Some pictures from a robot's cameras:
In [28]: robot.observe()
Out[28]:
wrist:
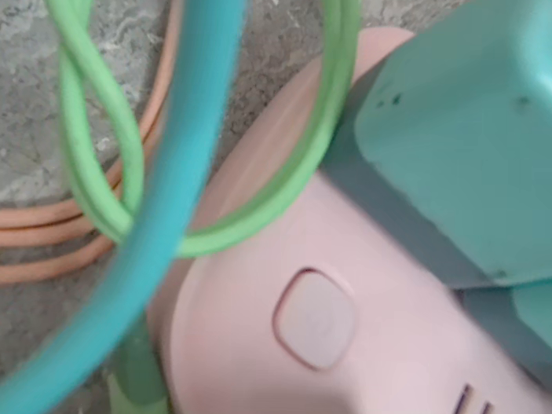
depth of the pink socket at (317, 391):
102 mm
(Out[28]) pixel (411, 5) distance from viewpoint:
163 mm
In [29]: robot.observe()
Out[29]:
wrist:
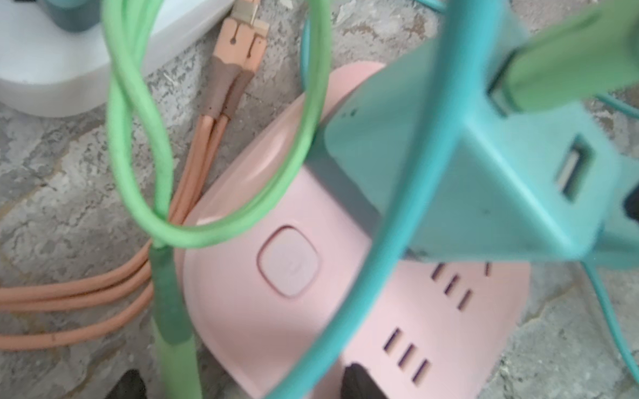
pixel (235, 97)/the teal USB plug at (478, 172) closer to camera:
the teal USB plug at (478, 172)
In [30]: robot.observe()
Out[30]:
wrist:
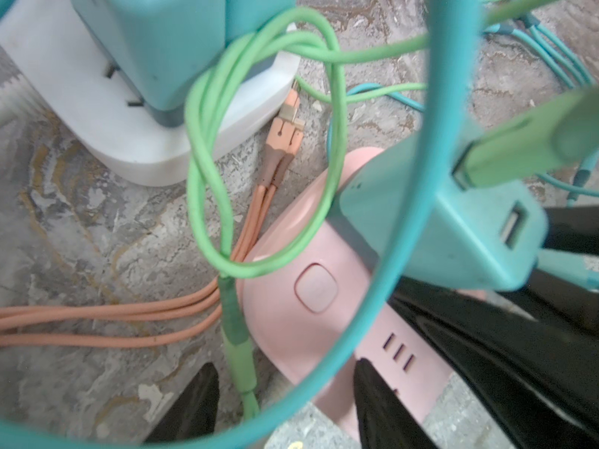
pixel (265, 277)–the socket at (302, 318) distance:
20 mm
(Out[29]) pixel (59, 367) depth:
94 mm
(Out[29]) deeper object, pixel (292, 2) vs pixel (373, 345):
pixel (292, 2)
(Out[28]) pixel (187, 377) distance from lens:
93 mm
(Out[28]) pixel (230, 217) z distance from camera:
93 mm
